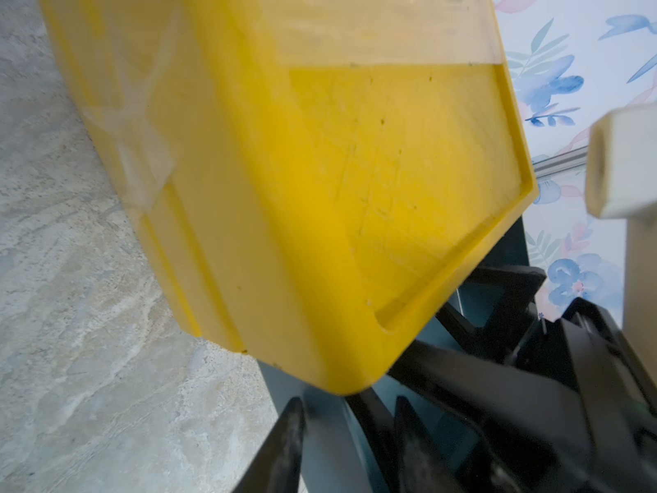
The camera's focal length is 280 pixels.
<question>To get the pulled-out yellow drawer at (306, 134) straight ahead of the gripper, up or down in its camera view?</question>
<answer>up</answer>
